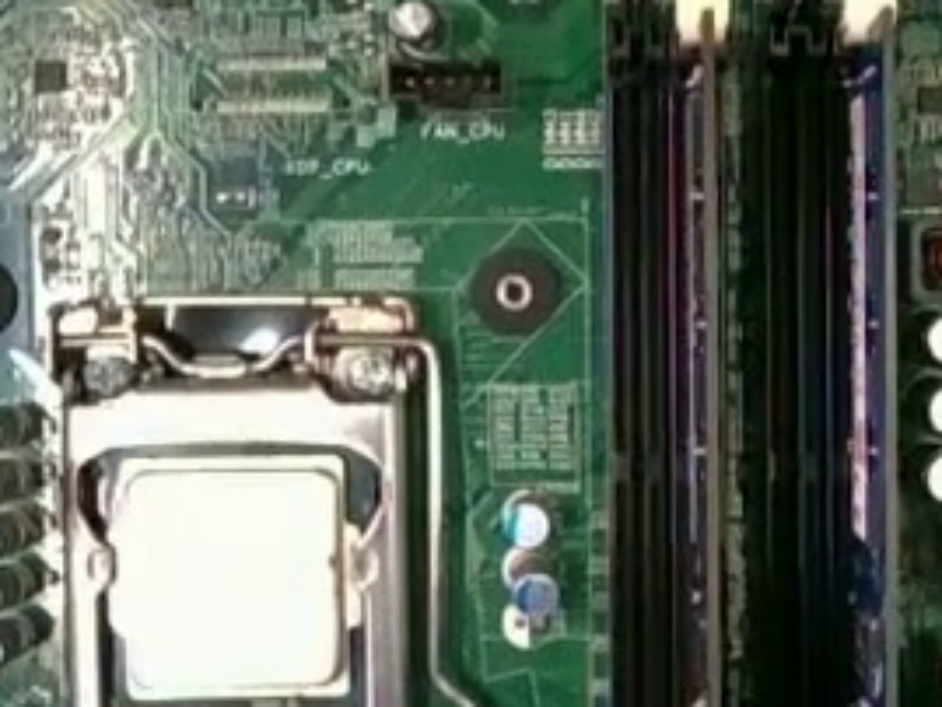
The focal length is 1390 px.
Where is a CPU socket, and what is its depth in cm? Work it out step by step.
Position in the image: (246, 512)
Edge pixels: (66, 563), (427, 555)
Size in pixels = sqrt((427 - 66)**2 + (563 - 555)**2) = 361 px
Real size ~ 4.8 cm
Depth = focal length * real size / size in pixels = 1390 * 4.8 / 361 = 18.5 cm
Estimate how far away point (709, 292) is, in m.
0.18
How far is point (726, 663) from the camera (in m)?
0.18
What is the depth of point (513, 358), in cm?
18.9
